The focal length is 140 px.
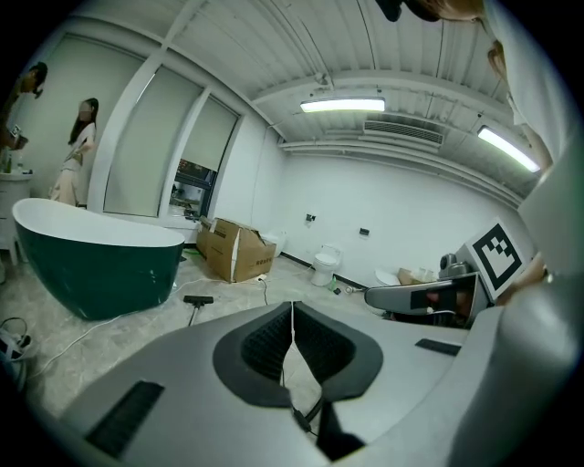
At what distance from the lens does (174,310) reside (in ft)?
2.635

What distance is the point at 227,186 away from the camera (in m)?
2.304

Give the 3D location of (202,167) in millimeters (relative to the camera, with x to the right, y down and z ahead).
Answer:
(-1526, -1150, 1968)

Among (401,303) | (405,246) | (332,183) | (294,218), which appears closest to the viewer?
(401,303)

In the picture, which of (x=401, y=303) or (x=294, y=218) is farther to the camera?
(x=294, y=218)

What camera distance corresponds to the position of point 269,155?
289.4 centimetres

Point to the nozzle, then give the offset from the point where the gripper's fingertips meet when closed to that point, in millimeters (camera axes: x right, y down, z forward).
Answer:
(197, 298), offset (-827, 504, 888)

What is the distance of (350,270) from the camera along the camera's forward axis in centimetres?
257.2

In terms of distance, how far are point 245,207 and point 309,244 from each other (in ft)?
5.257

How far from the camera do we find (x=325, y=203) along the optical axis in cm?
286.8

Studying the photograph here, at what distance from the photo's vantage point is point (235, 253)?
1458mm

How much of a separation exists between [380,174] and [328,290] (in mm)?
2419

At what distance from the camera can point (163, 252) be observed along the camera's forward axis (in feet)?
2.352

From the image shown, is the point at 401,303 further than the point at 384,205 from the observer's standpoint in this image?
No

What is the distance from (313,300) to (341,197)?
2.071 metres

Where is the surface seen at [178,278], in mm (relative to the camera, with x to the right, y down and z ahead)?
(-1209, 470, 1189)

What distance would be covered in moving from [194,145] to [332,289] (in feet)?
10.550

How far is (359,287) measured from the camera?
2431mm
